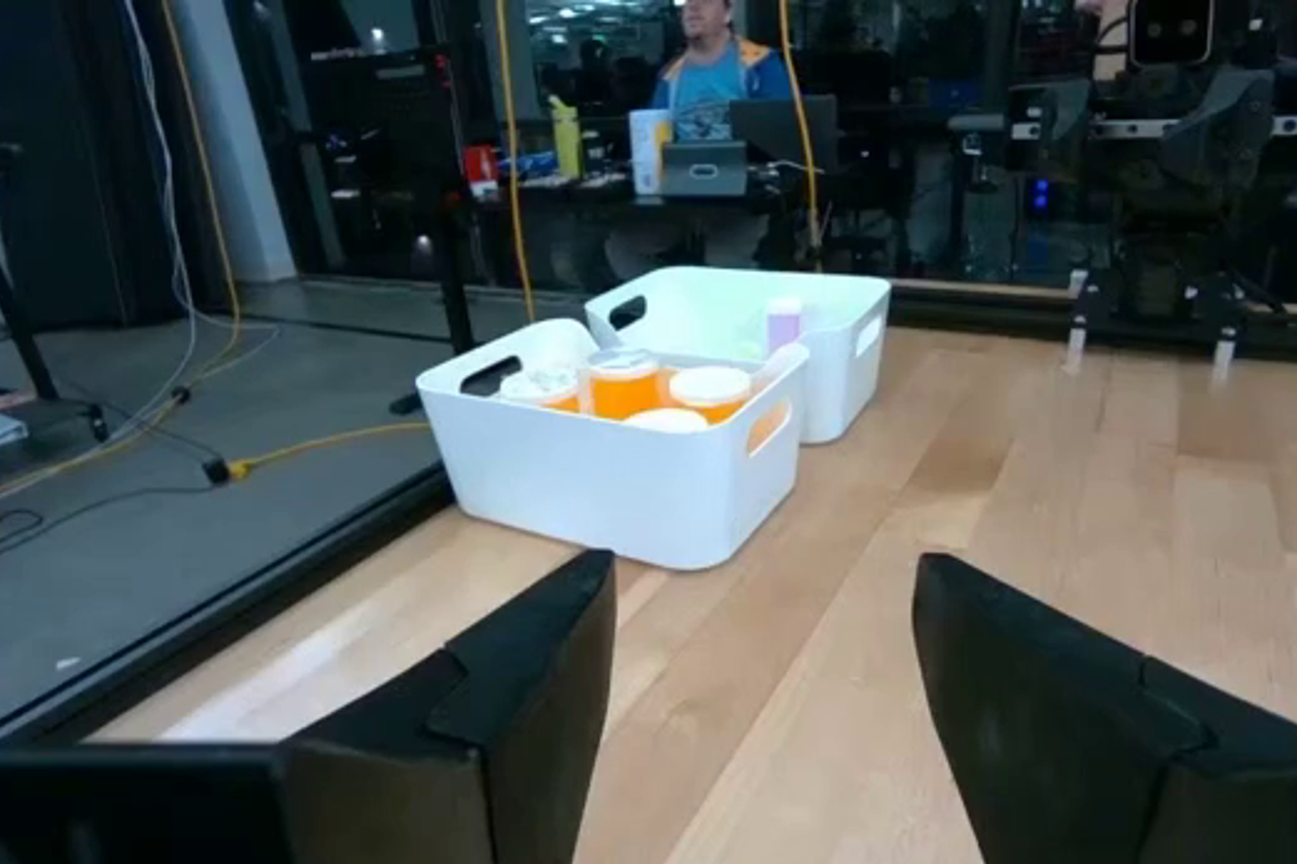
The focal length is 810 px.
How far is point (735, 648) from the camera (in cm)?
35.4
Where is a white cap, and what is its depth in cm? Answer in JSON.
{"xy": [703, 387], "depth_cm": 45.6}
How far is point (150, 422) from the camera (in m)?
3.148
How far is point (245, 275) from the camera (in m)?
4.515
